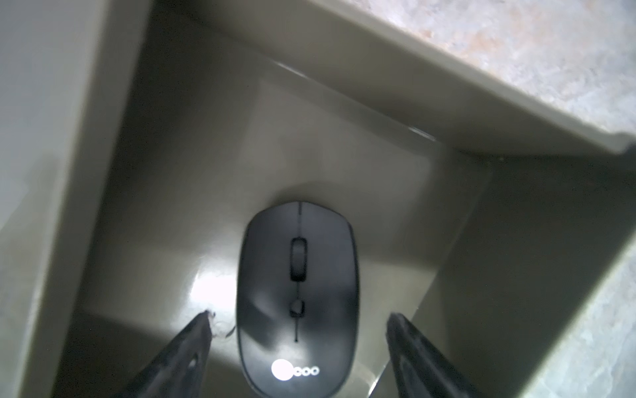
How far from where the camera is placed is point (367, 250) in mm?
125

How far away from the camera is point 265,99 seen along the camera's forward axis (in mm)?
110

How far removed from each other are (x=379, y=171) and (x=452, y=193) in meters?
0.04

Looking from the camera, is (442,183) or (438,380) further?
(442,183)

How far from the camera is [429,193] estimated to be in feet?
0.39

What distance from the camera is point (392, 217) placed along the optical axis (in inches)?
4.80

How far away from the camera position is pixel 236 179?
11.8 cm

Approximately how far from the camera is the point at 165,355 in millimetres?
70

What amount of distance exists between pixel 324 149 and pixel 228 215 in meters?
0.06

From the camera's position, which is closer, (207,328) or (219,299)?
(207,328)

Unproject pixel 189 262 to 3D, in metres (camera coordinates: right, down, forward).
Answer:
(-0.065, 0.033, 0.127)

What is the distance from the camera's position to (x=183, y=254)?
0.13 metres

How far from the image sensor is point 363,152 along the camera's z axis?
116 millimetres

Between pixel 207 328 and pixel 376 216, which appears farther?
pixel 376 216

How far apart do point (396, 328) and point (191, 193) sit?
0.373 ft

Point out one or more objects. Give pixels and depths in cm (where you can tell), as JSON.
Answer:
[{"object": "black mouse", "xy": [297, 293]}, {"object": "open olive drawer", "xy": [327, 89], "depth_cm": 10.9}]

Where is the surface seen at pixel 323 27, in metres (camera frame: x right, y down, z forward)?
(0.005, -0.044, 0.061)

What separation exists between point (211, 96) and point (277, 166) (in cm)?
4.4
